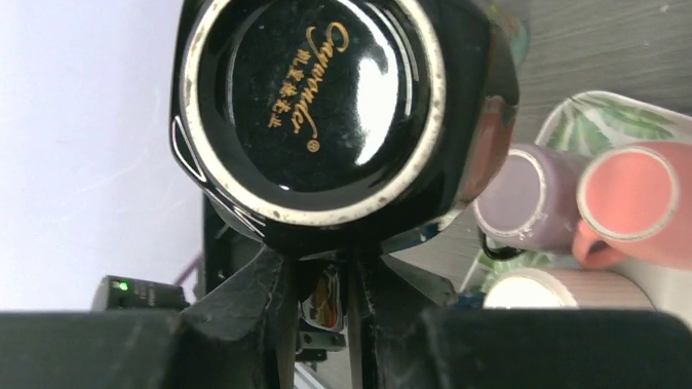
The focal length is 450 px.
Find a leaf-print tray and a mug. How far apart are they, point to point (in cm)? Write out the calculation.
Leaf-print tray: at (599, 120), depth ≈ 38.2 cm
Mug: at (675, 202), depth ≈ 23.6 cm
Gap across the image ≈ 8.1 cm
Depth gap = 38.2 - 23.6 = 14.6 cm
Distance = √(gap across the image² + depth gap²) = √(8.1² + 14.6²) = 16.7 cm
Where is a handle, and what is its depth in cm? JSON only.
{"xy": [602, 257], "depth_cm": 33.5}
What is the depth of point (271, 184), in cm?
9.3
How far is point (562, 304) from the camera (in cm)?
28.9
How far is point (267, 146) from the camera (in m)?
0.09
